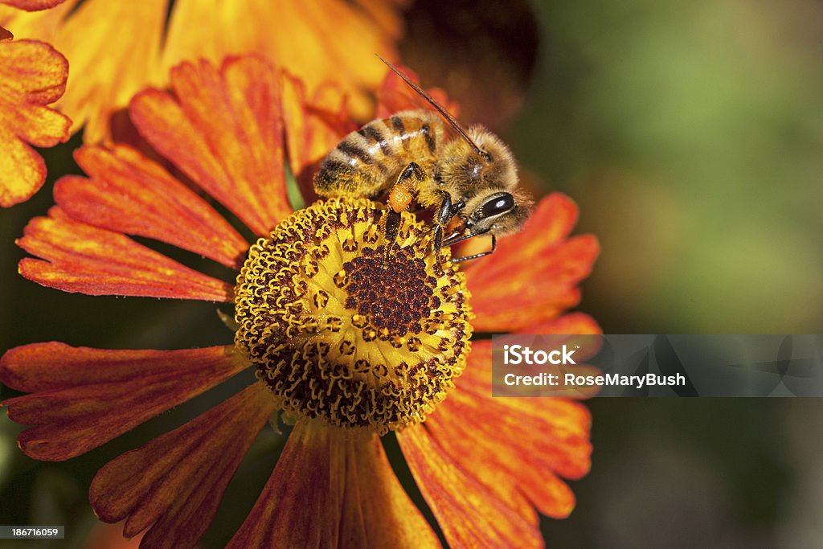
What's the straight distance from the point at (440, 338) over to the red-orange petal at (108, 263)?
about 2.1 centimetres
Tell me the distance between the point at (149, 129) and the bee at (431, 173).
about 1.8 centimetres
How far would I have to move to get from the point at (247, 200) to the point at (594, 26) in a straight line?
about 3.3 centimetres
distance camera the point at (440, 338)
about 7.8 centimetres
The red-orange petal at (108, 263) — depth?
about 7.5 centimetres
Can you tell if the bee at (431, 173) is more than 3 centimetres away from the camera? True or false?
true
What's the depth of the point at (149, 129) in this frame?
about 7.8 centimetres
Please report the distance between the lens and the point at (247, 200).
about 8.0 centimetres
